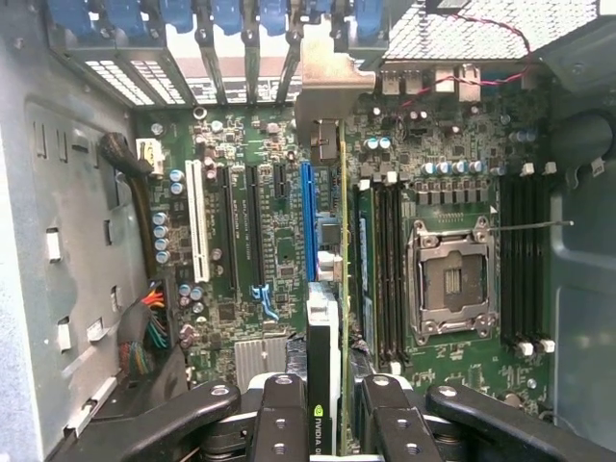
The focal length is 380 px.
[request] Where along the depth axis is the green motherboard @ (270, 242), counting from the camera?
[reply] 0.288 metres.
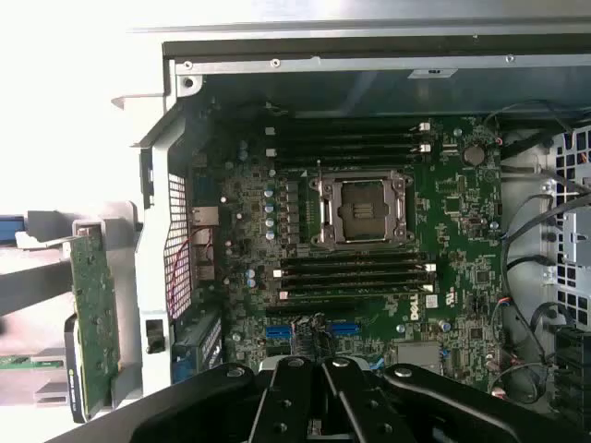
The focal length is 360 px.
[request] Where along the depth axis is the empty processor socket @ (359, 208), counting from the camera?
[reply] 0.357 metres.
